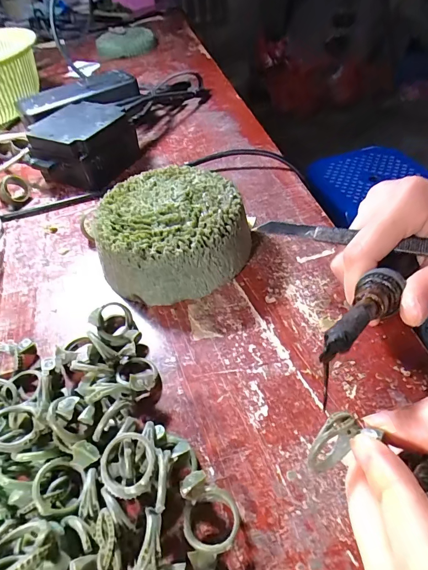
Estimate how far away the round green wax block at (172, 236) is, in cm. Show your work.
Endpoints: (93, 235), (251, 236)
Actual size ≈ 11.2 cm
Size in pixels = sqrt((251 - 93)^2 + (236 - 235)^2) = 158 px
Focal length ≈ 350 px
Distance from the camera = focal length * actual size / size in pixels = 350 * 11.2 / 158 = 24.8 cm
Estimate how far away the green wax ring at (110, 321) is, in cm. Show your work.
Endpoints: (88, 321), (134, 321)
Actual size ≈ 2.8 cm
Size in pixels = 134 - 88 = 46 px
Distance from the camera = focal length * actual size / size in pixels = 350 * 2.8 / 46 = 21.3 cm
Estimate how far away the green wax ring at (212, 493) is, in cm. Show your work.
Endpoints: (202, 470), (202, 552)
Actual size ≈ 3.5 cm
Size in pixels = 552 - 470 = 82 px
Distance from the camera = focal length * actual size / size in pixels = 350 * 3.5 / 82 = 14.9 cm
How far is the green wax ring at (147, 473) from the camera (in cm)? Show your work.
Endpoints: (127, 432), (127, 499)
Actual size ≈ 2.8 cm
Size in pixels = 499 - 432 = 67 px
Distance from the camera = focal length * actual size / size in pixels = 350 * 2.8 / 67 = 14.6 cm
